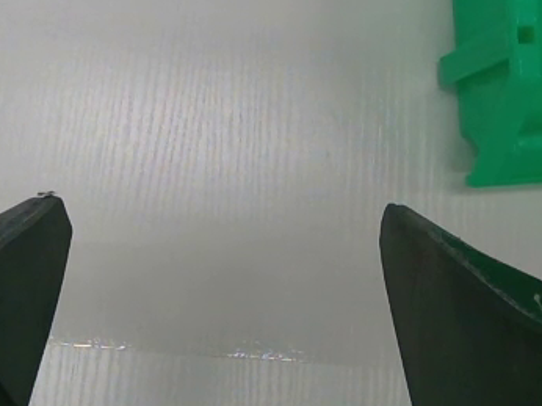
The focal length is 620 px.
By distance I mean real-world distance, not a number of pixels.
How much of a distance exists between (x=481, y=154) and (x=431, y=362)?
174 millimetres

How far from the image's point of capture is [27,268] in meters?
0.121

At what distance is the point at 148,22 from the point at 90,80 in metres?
0.040

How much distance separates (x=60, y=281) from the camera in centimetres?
14.4

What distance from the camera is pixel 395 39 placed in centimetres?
30.1

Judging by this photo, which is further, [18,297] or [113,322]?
[113,322]

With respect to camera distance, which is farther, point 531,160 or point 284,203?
point 284,203

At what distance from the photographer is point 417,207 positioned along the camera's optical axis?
30.2 centimetres

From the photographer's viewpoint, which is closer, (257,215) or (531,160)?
(531,160)

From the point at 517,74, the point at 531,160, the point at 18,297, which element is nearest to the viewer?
the point at 18,297

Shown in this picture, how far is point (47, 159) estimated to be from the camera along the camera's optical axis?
0.286m

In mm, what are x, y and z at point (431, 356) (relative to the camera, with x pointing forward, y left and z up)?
(112, -28, -27)

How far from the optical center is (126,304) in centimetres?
28.9

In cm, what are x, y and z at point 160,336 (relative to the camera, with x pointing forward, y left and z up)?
(29.1, 5.2, -6.2)

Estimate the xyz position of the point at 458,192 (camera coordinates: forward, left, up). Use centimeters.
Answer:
(30.4, -9.1, 0.6)

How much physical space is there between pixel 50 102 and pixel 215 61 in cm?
8.1

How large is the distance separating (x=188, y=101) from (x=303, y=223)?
80 millimetres

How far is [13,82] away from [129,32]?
61mm

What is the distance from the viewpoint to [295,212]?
297 millimetres

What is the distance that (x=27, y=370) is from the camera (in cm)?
12.4

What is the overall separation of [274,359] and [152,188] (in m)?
0.099

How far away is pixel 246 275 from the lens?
0.294 meters

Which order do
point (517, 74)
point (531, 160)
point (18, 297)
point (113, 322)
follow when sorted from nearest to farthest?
point (18, 297) → point (517, 74) → point (531, 160) → point (113, 322)
